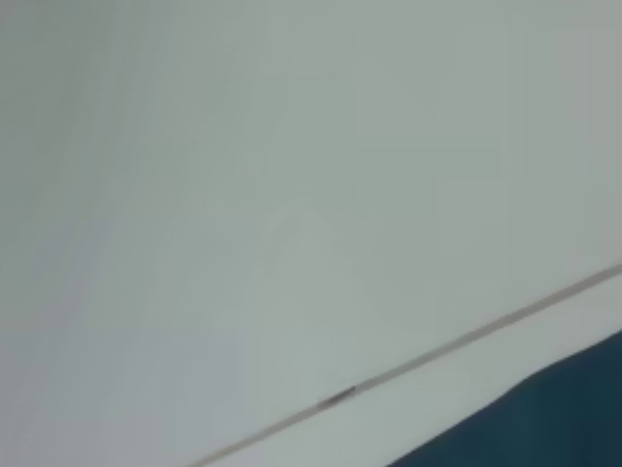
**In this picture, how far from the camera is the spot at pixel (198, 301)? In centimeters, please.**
Somewhere near 49.9 cm.

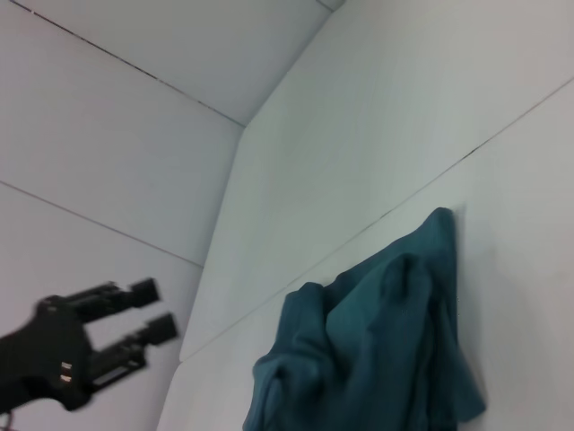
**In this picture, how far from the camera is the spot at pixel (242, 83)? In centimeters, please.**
Somewhere near 120.6 cm.

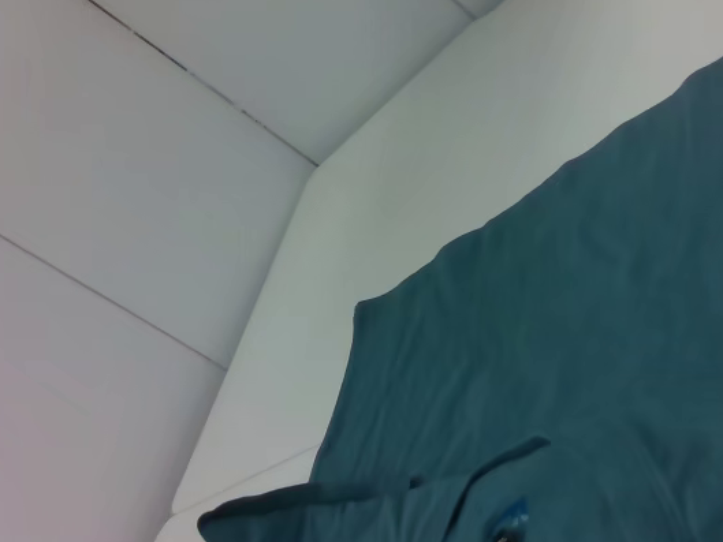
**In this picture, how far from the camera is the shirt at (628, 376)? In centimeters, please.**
Somewhere near 43.2 cm.

